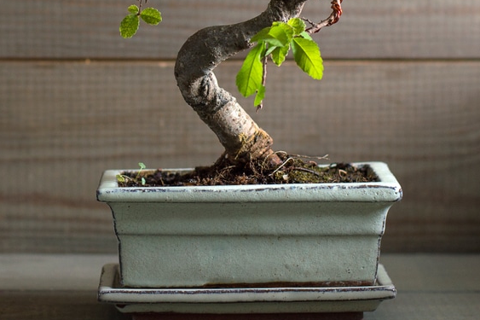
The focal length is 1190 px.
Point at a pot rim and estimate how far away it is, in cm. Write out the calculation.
Position in the image: (252, 192)
Endpoints: (96, 192), (401, 189)
Apparent size = sqrt((401 - 96)^2 + (192 - 189)^2) = 305 px
True size ≈ 19.8 cm
Distance = focal length * true size / apparent size = 1190 * 19.8 / 305 = 77.3 cm
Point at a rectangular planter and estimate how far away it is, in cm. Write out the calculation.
Position in the image: (251, 231)
Endpoints: (118, 236), (384, 226)
Apparent size = sqrt((384 - 118)^2 + (236 - 226)^2) = 266 px
True size ≈ 17.6 cm
Distance = focal length * true size / apparent size = 1190 * 17.6 / 266 = 78.7 cm
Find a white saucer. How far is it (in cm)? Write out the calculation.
Position in the image: (245, 304)
Endpoints: (99, 299), (393, 296)
Apparent size = sqrt((393 - 99)^2 + (299 - 296)^2) = 294 px
True size ≈ 19.7 cm
Distance = focal length * true size / apparent size = 1190 * 19.7 / 294 = 79.7 cm
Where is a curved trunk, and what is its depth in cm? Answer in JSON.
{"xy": [235, 42], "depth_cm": 79.7}
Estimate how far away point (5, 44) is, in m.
1.033
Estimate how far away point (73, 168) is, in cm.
104.0
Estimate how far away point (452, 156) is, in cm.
102.1
